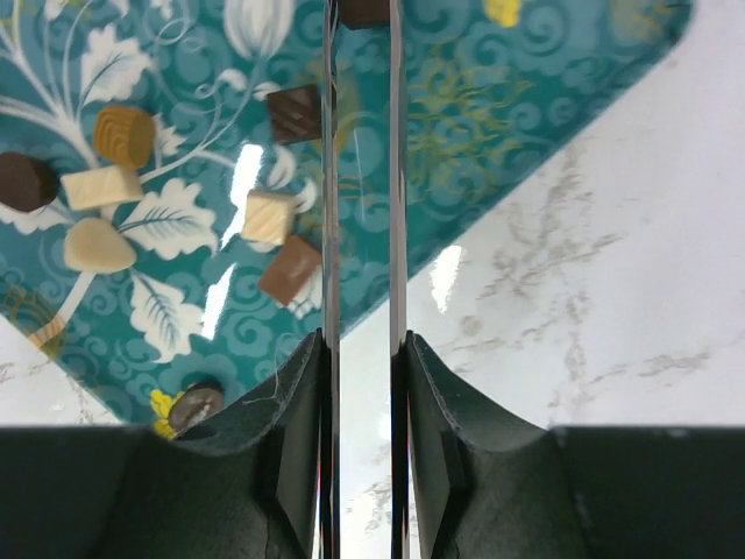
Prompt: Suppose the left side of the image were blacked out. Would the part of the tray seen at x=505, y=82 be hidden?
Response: No.

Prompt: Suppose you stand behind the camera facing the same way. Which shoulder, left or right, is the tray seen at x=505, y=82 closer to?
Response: Right.

